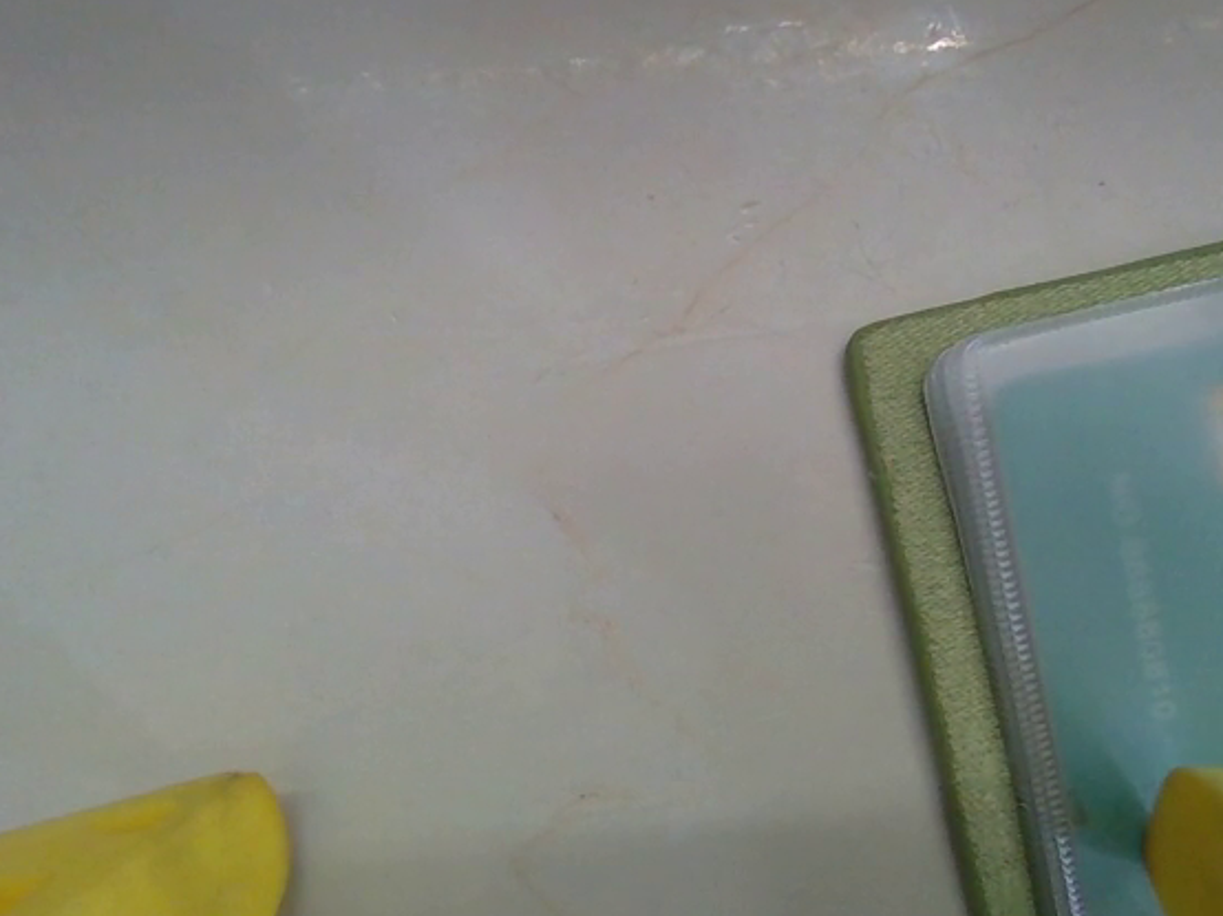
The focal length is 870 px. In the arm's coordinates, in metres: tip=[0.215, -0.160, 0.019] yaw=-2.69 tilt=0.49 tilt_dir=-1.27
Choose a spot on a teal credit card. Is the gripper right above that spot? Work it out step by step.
Teal credit card: at (1177, 466)
Going straight down, the gripper lands at: (711, 798)
Offset right in the image: about 0.053 m
Offset up in the image: about 0.038 m
Image right, in the arm's axes = (cos(yaw), sin(yaw)) = (cos(-2.69), sin(-2.69)) = (-0.900, -0.436)
Image up, in the arm's axes = (-sin(yaw), cos(yaw)) = (0.436, -0.900)
Move = offset right * image right + offset up * image up = 0.053 * (-0.900, -0.436) + 0.038 * (0.436, -0.900) = (-0.031, -0.057) m
Target = tip + move = (0.215, -0.160) + (-0.031, -0.057) = (0.184, -0.217) m
Length of the move = sqrt((-0.031)^2 + (-0.057)^2) = 0.065 m
Lined up (within 0.02 m)? 0.065 >= 0.02, so no
